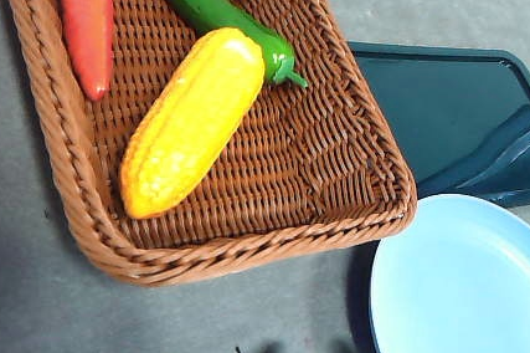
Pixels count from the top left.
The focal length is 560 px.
Query: Please check if the corn @ 181,136's width goes beyond 3.6 in. Yes or no?
Result: no
Query: How far off is the corn @ 181,136 from whoever took this picture? Answer in inches.
Result: 11.6 in
Query: Depth estimate for the light blue plate @ 493,348, please. Answer in inches.
Result: 15.6 in
Query: How much distance separates the camera from the basket @ 312,177? Answer in inches.
Result: 14.7 in
